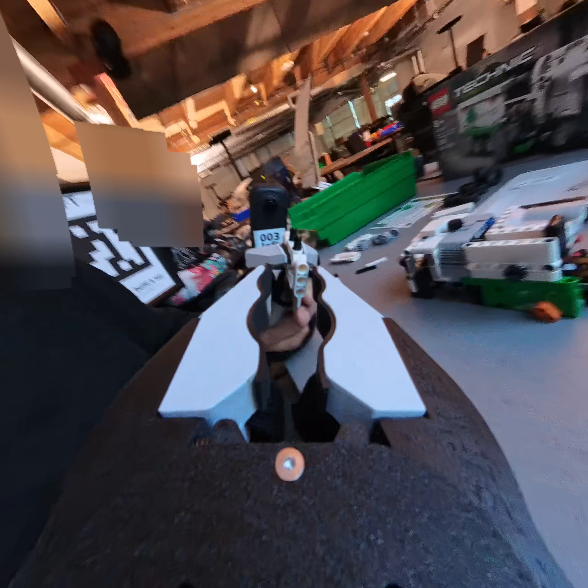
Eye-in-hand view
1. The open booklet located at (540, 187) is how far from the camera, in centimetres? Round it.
35 centimetres.
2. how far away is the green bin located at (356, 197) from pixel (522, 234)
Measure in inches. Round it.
16 inches.
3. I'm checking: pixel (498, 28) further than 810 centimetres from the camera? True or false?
False.
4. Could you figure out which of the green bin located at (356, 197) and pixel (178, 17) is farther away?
Pixel (178, 17).
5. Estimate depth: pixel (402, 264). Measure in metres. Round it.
0.26 metres.
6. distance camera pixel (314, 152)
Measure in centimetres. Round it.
114 centimetres.
